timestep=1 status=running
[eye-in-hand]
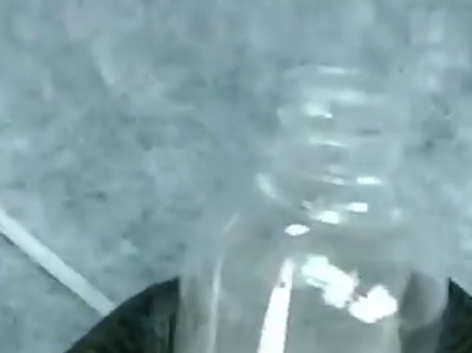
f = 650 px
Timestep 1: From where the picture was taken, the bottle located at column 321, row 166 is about 11.2 cm away.
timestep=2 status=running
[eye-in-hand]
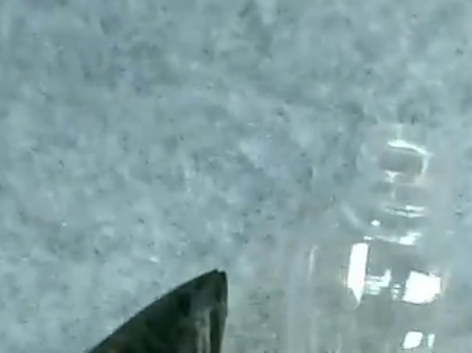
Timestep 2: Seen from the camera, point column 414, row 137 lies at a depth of 14.3 cm.
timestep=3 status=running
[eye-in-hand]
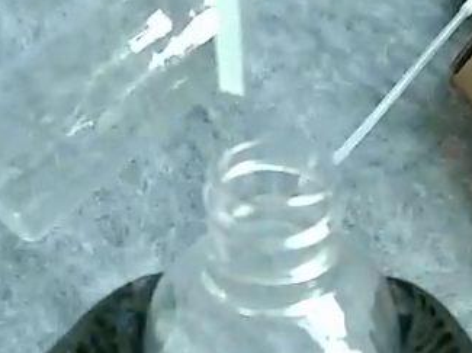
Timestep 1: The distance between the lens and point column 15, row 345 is 13.6 cm.
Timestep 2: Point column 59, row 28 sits 14.1 cm from the camera.
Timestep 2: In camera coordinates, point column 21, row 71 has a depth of 14.5 cm.
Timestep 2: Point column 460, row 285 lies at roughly 15.4 cm from the camera.
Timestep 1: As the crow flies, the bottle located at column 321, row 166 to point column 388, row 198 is 1.3 cm.
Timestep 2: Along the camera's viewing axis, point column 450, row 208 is 14.8 cm out.
